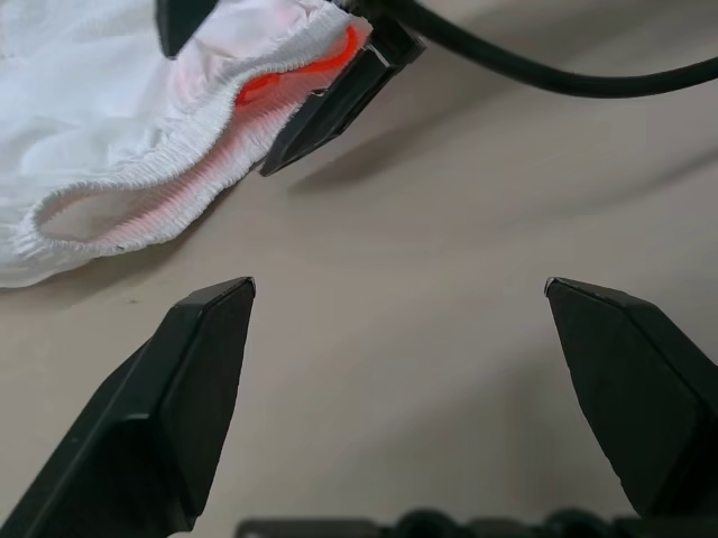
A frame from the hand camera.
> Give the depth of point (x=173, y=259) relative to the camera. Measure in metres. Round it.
0.22
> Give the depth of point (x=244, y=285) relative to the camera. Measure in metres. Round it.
0.10
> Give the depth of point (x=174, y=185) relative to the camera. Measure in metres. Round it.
0.21
